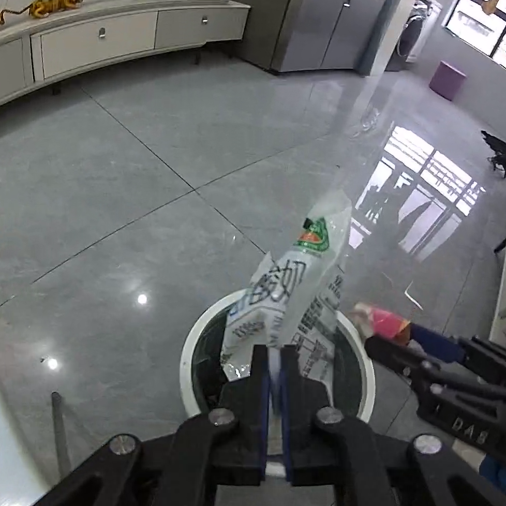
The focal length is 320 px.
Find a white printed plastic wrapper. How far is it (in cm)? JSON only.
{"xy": [288, 303], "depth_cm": 12.9}
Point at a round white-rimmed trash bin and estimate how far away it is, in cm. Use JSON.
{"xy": [354, 380], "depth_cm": 40.8}
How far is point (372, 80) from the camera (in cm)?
205.5
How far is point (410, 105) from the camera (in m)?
1.957
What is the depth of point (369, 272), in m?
0.861
